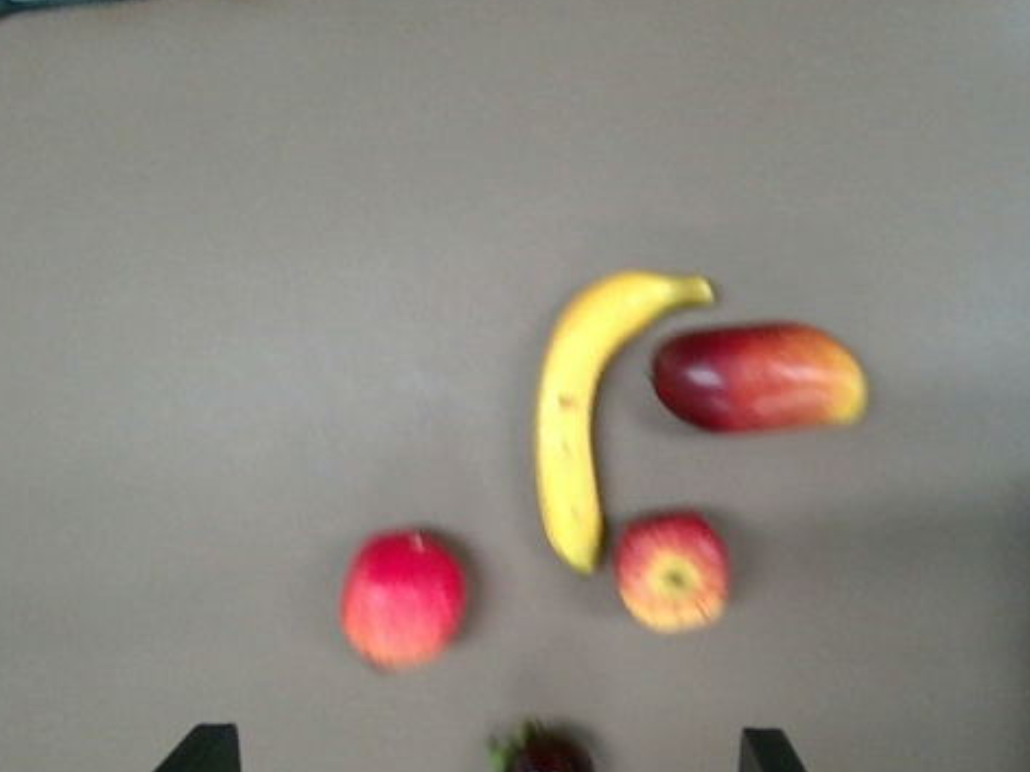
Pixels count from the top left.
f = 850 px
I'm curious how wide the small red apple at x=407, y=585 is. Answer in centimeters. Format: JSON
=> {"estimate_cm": 7.2}
